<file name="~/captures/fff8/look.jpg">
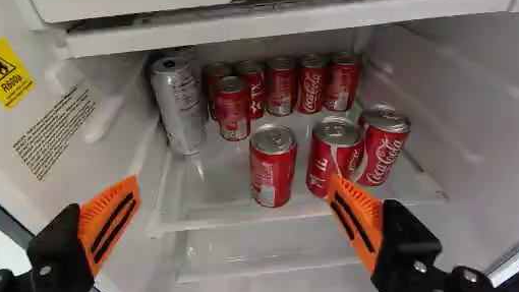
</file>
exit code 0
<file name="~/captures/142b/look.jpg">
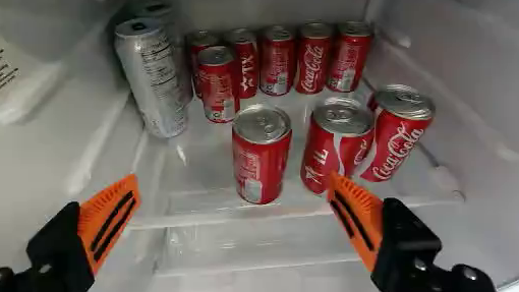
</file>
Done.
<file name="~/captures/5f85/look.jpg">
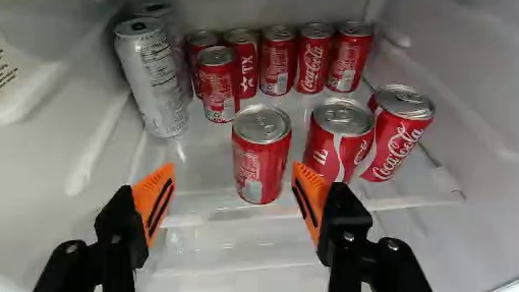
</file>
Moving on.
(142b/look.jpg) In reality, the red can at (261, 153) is 5.2 cm wide.
